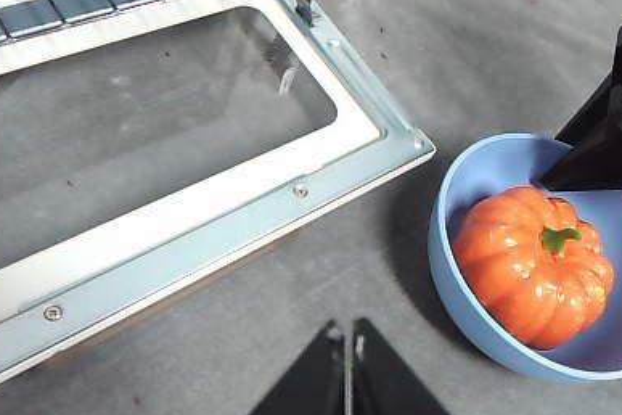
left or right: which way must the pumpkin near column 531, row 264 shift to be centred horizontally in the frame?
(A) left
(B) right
A
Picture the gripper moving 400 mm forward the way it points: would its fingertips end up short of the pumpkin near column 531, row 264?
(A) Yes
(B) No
B
